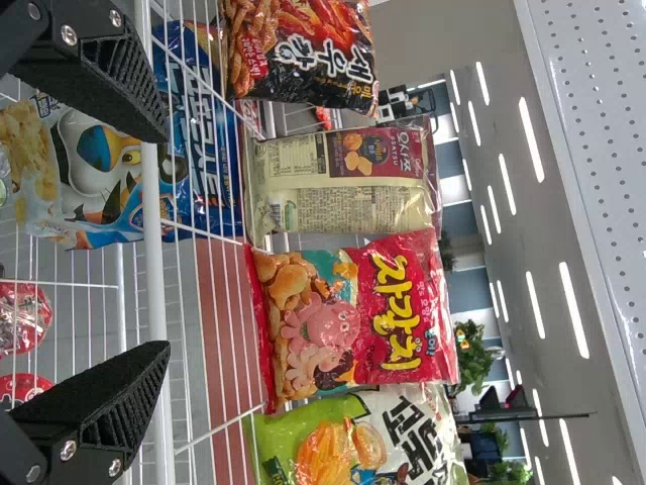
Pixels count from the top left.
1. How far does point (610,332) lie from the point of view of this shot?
approximately 15.5 in
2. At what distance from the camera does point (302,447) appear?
approximately 14.6 in
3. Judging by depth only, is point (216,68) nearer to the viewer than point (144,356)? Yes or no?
no
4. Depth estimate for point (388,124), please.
approximately 18.7 in
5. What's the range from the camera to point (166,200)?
approximately 18.0 in
